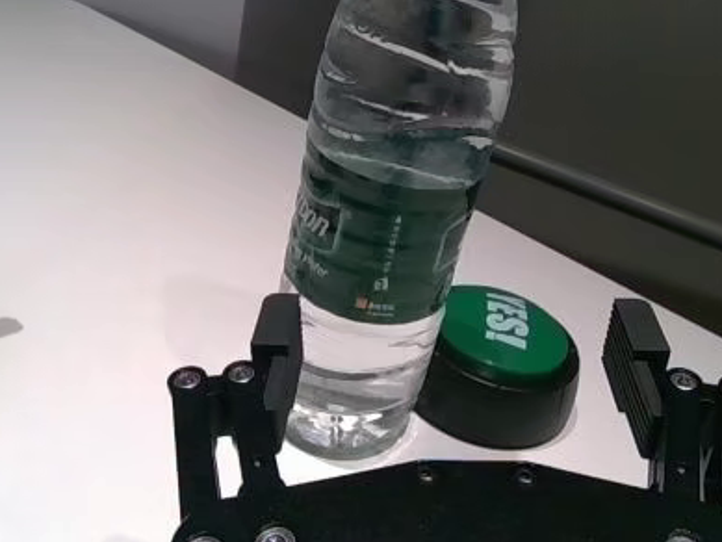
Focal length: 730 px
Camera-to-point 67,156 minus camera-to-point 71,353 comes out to 15 cm.
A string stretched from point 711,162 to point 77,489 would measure 76 cm.
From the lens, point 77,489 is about 26 cm away.
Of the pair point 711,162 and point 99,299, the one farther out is point 711,162.
